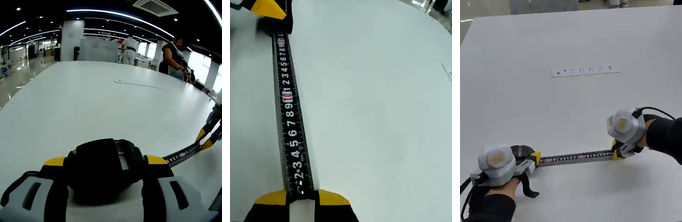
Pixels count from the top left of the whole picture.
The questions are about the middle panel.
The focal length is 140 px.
Between point (x=250, y=208) and point (x=364, y=214), what's closest to the camera? -> Point (x=250, y=208)
How far away does the blade at (x=288, y=118) sit from the point where this was shot (centimetres)? -> Roughly 12.4 cm
how far away is point (x=298, y=149) from the camera in this shot
Report lengths in centimetres. -> Roughly 11.4 cm
the depth at point (x=245, y=150) (centimetres)? -> Roughly 11.6 cm
